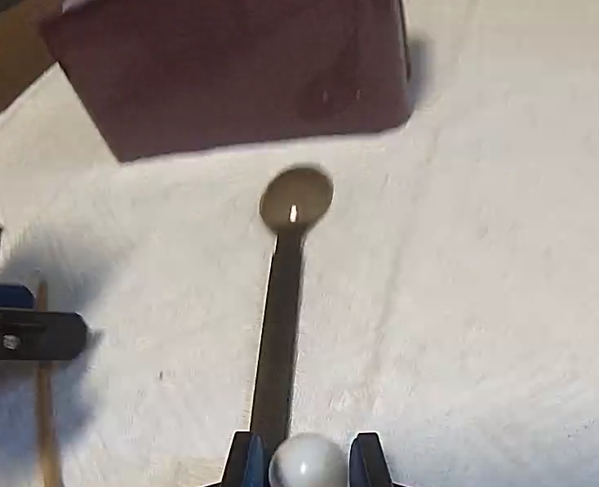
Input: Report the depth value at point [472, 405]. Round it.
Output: 14 centimeters
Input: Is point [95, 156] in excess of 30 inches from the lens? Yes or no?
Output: no
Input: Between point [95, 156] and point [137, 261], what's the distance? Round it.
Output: 13 centimeters
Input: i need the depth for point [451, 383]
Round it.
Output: 14 centimeters
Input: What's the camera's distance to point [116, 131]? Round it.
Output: 28 centimeters
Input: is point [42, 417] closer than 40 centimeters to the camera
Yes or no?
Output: yes
